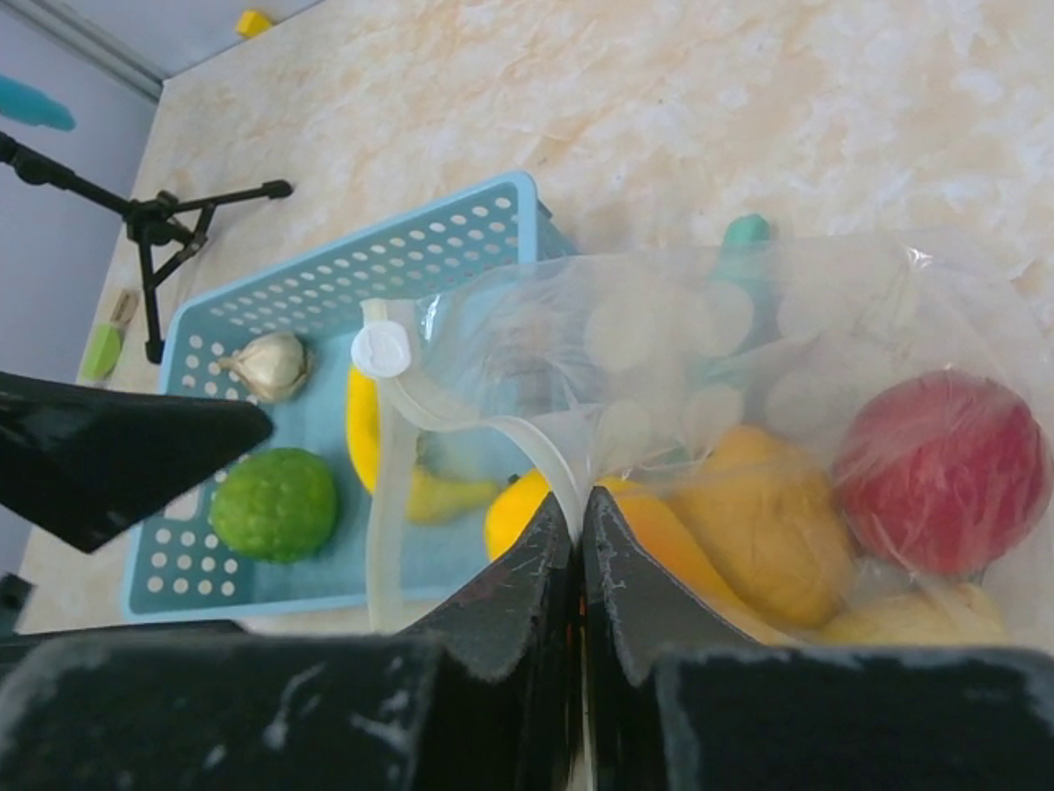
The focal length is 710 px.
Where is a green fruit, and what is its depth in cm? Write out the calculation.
Pixel: (275, 495)
Opposite edges: (273, 450), (273, 561)
Apparent size = 561 - 450 = 111 px
Actual size ≈ 6.8 cm
Distance from the camera = focal length * actual size / apparent size = 710 * 6.8 / 111 = 43.5 cm
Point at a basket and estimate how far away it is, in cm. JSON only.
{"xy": [478, 231], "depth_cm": 40.7}
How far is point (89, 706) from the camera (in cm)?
3.1
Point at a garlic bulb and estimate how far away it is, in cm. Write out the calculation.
Pixel: (270, 363)
Opposite edges: (248, 386), (294, 335)
Apparent size = sqrt((294 - 248)^2 + (386 - 335)^2) = 69 px
Actual size ≈ 4.8 cm
Distance from the camera = focal length * actual size / apparent size = 710 * 4.8 / 69 = 49.4 cm
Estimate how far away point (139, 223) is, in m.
0.59
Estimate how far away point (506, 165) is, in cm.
49.0
